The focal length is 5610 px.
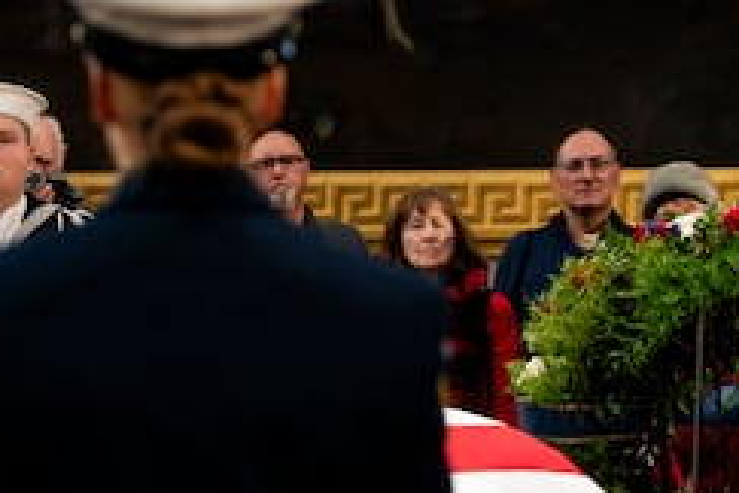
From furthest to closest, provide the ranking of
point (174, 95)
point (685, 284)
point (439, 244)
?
point (439, 244), point (685, 284), point (174, 95)

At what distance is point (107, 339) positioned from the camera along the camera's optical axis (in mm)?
5106

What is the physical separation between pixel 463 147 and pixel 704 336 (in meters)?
10.4

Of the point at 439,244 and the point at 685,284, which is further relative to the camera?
the point at 439,244

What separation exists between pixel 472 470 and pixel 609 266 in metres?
1.28

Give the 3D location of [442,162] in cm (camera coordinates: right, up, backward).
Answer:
(30, 34, -2273)

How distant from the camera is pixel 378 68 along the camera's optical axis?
75.0 feet

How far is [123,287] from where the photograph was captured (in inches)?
202

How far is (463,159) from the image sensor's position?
22716 millimetres

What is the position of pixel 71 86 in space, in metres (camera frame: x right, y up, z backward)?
(-1.22, 0.66, -23.03)

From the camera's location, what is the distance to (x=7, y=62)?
75.9 feet

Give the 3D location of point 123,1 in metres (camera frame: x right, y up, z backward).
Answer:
(-0.22, 0.22, -5.11)

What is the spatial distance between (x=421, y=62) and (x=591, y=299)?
10.2m

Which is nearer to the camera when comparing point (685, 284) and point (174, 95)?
point (174, 95)

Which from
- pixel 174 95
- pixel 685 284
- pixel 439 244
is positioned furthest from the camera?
pixel 439 244

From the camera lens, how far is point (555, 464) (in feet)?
39.1

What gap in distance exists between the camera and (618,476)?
1313cm

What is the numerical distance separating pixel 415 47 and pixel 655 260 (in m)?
10.5

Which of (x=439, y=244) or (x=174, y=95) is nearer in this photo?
(x=174, y=95)

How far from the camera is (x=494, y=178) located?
73.5 feet

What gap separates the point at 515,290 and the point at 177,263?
492 inches

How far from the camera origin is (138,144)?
207 inches

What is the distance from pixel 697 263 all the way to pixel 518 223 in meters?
9.95
